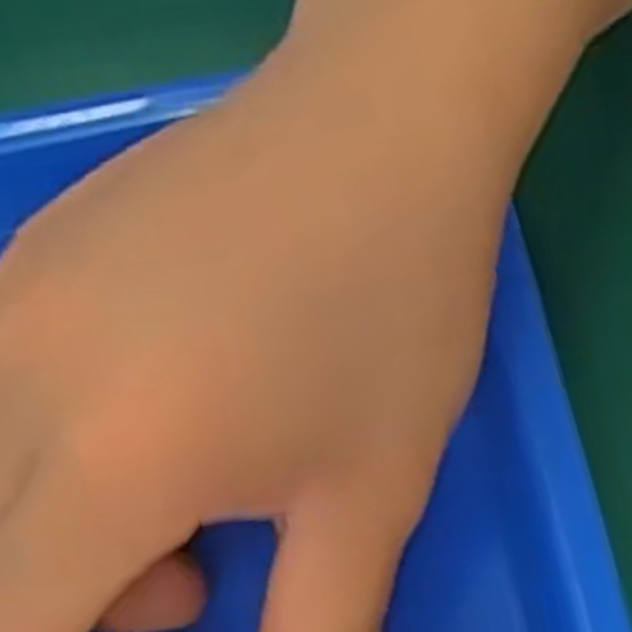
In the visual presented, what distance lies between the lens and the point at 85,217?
223 mm

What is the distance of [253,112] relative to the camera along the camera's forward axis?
217mm

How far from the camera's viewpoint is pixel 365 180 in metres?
0.200

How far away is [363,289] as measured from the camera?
20.1cm

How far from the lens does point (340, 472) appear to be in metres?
0.203

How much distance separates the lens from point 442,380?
0.685 feet

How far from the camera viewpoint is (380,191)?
201 mm

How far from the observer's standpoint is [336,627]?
0.211 m
